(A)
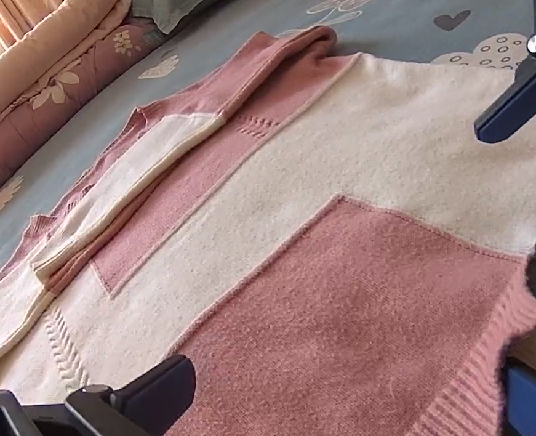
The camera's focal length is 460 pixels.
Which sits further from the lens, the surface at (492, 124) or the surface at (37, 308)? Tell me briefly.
The surface at (37, 308), I'd say.
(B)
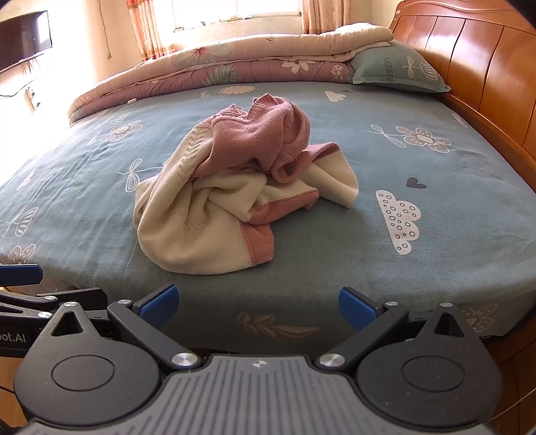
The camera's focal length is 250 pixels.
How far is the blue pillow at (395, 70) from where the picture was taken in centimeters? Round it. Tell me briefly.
74 cm.
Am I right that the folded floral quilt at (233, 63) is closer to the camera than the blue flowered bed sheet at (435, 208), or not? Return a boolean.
false
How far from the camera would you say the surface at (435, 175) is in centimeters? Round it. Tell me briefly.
About 41 cm from the camera.
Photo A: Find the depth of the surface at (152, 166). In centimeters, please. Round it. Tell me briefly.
Estimated at 41 cm.
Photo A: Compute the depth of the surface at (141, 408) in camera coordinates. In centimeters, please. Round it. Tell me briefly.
About 12 cm.
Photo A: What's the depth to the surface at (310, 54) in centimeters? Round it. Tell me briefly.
The camera is 43 cm from the surface at (310, 54).
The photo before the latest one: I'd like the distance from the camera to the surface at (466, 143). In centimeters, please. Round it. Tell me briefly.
I'd say 25 cm.
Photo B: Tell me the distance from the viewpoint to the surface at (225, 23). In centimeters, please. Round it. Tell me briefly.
Approximately 192 cm.
